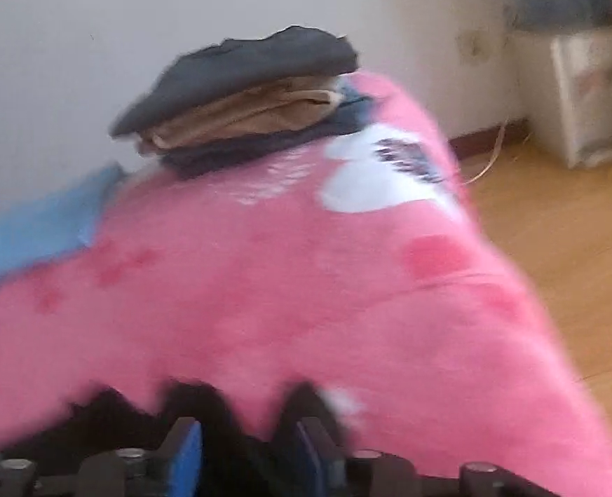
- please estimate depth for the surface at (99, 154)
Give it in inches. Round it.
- 59 in
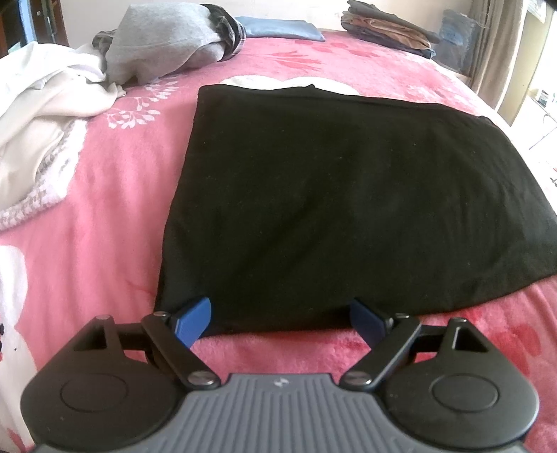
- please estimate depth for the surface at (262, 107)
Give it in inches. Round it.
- 11 in
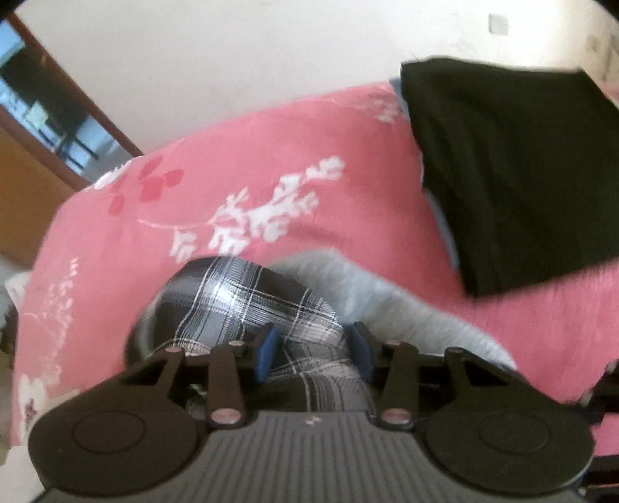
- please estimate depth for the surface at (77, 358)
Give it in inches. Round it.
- 9 in
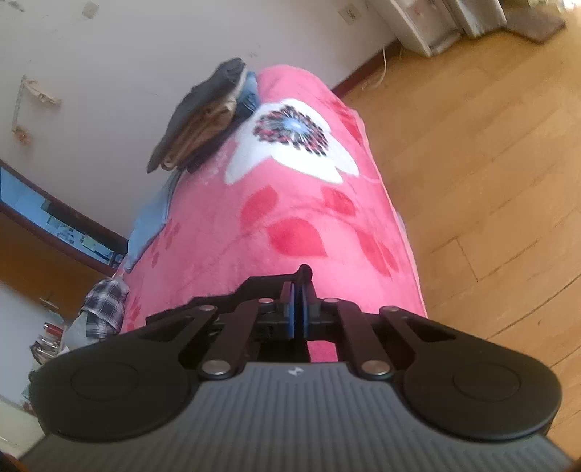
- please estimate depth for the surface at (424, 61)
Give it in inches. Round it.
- 38 in
